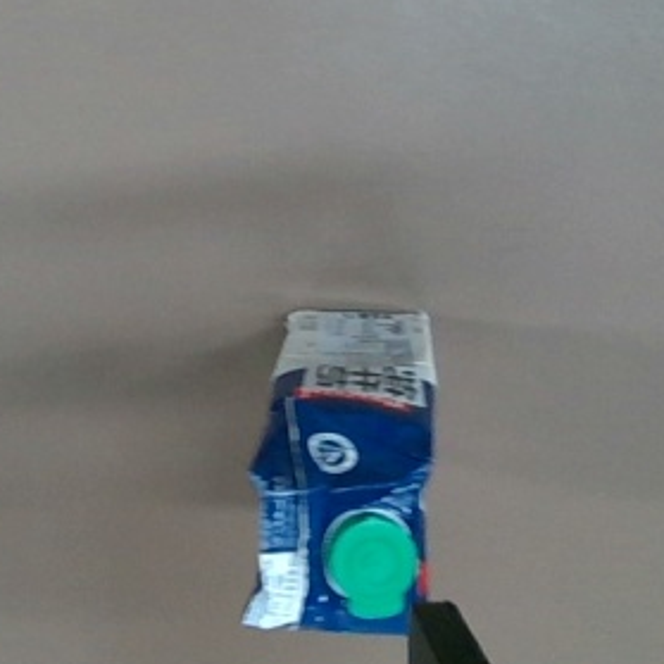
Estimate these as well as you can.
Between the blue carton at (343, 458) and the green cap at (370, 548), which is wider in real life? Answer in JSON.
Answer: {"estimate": "blue carton"}
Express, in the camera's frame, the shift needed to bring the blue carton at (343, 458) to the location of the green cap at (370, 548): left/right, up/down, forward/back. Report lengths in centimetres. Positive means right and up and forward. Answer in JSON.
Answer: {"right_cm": 0.7, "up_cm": -2.9, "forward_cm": -1.5}
